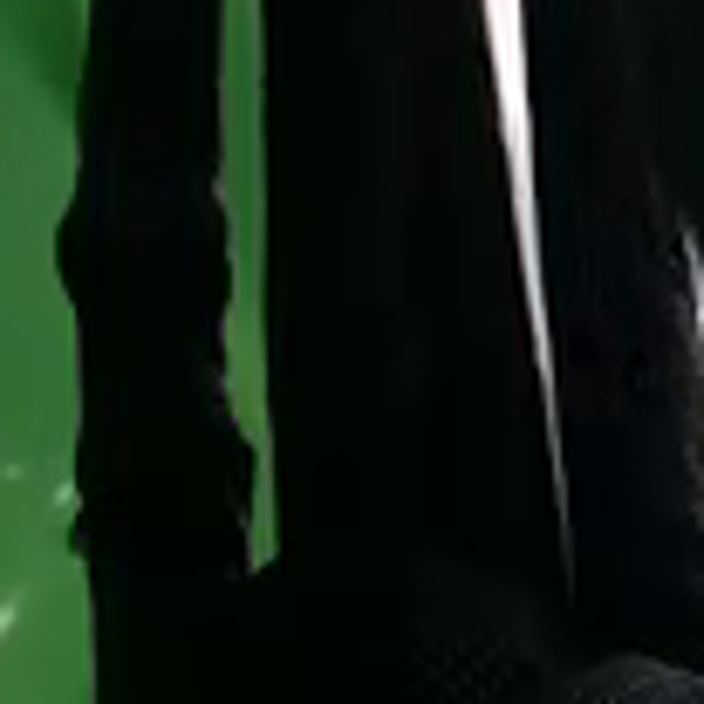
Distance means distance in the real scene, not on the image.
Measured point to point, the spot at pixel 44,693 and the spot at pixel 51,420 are 24 centimetres apart.
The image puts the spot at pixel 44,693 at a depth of 129 centimetres.
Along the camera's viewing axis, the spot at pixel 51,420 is 128 centimetres out.
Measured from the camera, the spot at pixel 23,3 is 125 centimetres away.
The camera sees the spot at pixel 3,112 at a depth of 122 centimetres.
